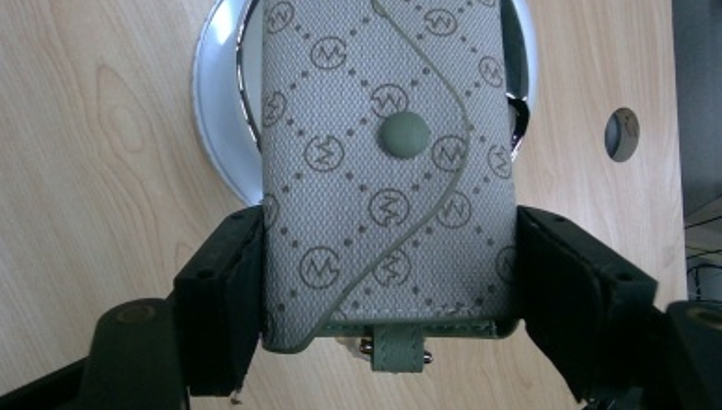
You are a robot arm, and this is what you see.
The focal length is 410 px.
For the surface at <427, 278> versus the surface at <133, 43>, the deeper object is the surface at <133, 43>.
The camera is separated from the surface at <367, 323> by 8.2 centimeters.
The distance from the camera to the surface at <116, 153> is 20.5 centimeters.
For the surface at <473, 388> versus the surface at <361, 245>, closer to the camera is the surface at <361, 245>.
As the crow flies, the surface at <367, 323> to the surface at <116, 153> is 18.4 centimeters.
